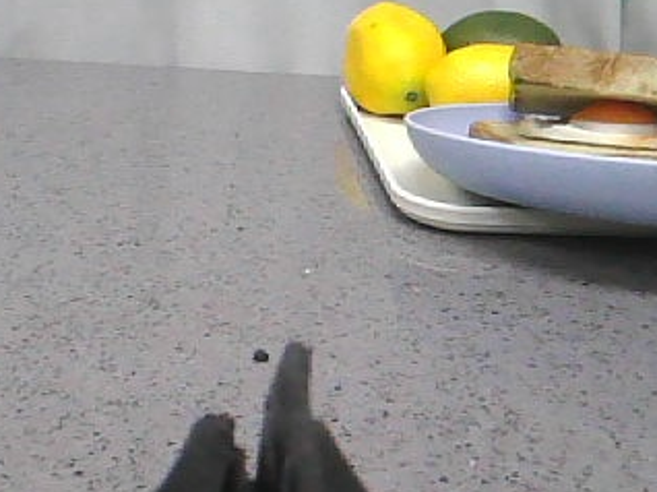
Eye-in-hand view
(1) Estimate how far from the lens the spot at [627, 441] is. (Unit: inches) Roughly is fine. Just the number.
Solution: 12
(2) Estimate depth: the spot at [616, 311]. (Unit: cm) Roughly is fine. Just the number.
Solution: 40
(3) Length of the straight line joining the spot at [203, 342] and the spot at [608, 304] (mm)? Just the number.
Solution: 164
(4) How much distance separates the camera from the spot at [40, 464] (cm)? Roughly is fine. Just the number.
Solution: 27
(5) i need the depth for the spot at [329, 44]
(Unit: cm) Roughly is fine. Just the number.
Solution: 78
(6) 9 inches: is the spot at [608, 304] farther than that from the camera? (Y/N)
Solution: Y
